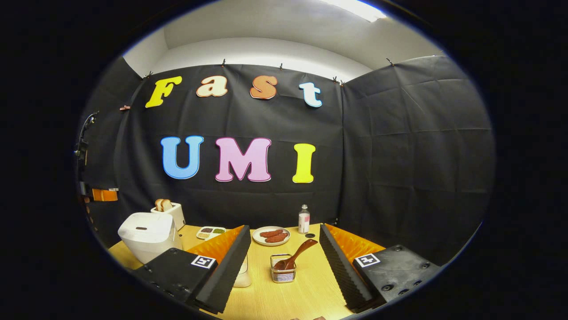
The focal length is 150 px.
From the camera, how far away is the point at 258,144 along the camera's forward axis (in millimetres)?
917

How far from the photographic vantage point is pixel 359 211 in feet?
2.93

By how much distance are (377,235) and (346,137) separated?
2.998 feet

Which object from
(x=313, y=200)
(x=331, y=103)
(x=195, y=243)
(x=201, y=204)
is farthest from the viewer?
(x=331, y=103)

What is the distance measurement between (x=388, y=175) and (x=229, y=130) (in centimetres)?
108.8

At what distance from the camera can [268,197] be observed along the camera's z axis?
0.91m

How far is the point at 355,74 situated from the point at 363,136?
44.47 inches

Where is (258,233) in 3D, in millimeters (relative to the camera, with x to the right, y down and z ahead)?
(-145, 434, 685)

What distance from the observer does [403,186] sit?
639mm

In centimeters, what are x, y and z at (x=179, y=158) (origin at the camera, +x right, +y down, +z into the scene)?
(-68.2, -3.8, 74.0)

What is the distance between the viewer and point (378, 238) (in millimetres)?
685

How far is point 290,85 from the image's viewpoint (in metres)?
1.01

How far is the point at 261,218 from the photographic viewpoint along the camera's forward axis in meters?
0.89

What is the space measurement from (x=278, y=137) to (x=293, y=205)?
0.54 m

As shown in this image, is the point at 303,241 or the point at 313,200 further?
the point at 313,200

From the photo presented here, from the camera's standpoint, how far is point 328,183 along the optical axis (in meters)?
1.05

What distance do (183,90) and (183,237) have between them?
3.614 ft

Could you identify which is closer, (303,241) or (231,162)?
(303,241)

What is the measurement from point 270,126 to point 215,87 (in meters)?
0.54

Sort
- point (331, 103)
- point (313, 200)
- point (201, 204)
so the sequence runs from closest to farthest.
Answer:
point (201, 204), point (313, 200), point (331, 103)

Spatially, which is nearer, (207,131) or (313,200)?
(207,131)

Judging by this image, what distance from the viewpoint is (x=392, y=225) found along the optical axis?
2.078ft

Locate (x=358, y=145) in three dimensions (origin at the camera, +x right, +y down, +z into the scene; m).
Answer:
(0.571, -0.154, 0.998)
